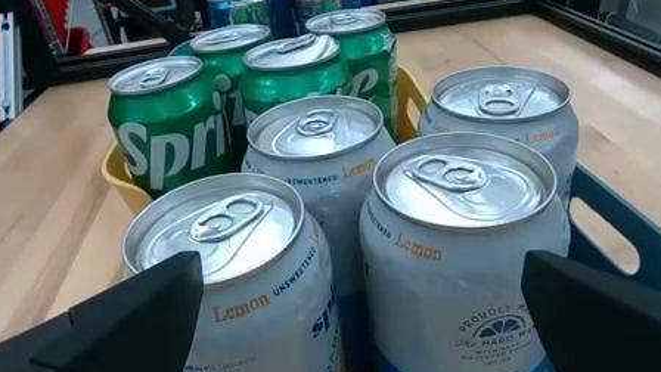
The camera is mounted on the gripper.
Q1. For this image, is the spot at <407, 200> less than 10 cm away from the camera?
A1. No.

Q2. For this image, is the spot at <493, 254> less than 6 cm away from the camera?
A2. No.

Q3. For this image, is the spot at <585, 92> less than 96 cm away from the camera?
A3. Yes.

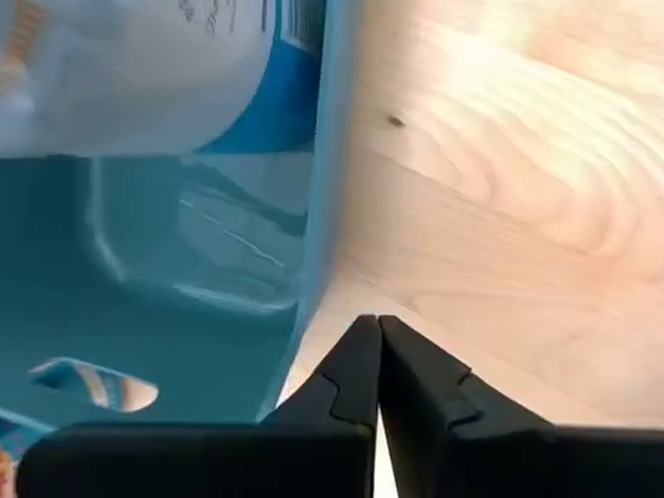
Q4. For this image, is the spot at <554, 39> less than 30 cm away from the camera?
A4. Yes.

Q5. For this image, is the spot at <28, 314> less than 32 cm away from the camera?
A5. Yes.

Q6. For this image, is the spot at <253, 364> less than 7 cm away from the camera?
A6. No.

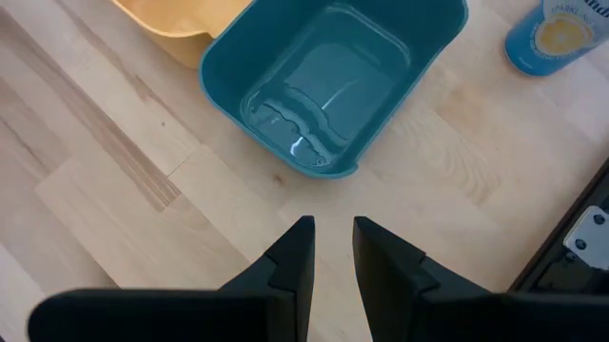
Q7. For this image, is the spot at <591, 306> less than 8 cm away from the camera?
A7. Yes.

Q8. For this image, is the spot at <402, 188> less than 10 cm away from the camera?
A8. No.

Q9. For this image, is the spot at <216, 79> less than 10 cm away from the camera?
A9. No.

